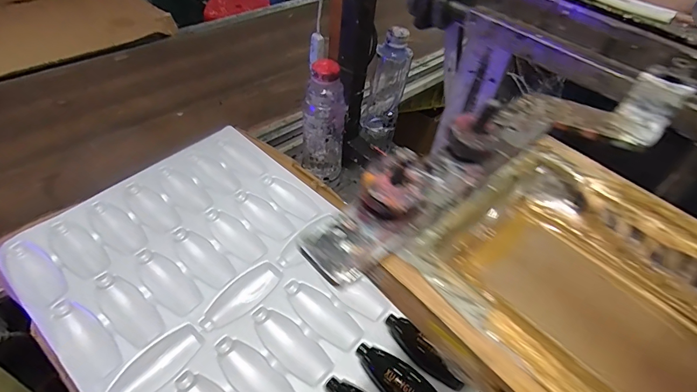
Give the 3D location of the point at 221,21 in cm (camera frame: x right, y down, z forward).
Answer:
(-37.2, -51.1, 118.2)

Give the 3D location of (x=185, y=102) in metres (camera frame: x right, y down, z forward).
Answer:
(-0.356, -0.204, 0.877)

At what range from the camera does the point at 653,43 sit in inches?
11.86

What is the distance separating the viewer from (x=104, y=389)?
41.6 cm

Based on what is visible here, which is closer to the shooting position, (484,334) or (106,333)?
(484,334)

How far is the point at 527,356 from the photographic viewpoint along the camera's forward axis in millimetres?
162

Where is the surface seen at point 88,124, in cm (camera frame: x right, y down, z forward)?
(-52.6, -14.5, 81.4)

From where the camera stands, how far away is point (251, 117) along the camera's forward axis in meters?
0.867

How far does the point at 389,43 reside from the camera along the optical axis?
57.2 cm

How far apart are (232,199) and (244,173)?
0.059 metres

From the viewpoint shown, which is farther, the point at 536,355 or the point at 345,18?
the point at 345,18

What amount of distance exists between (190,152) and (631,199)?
599 millimetres

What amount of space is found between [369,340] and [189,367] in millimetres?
198

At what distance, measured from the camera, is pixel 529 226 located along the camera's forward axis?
241 millimetres

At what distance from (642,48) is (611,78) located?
0.050m

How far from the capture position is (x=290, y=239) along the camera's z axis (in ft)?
1.810

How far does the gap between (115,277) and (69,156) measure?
1.234 feet

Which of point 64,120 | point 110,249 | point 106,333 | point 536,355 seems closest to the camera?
point 536,355

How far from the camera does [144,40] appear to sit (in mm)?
1033

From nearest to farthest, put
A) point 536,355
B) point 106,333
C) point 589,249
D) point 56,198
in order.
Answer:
point 536,355 < point 589,249 < point 106,333 < point 56,198

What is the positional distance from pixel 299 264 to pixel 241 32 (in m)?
0.900

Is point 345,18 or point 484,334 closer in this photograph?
point 484,334

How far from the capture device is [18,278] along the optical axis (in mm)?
503
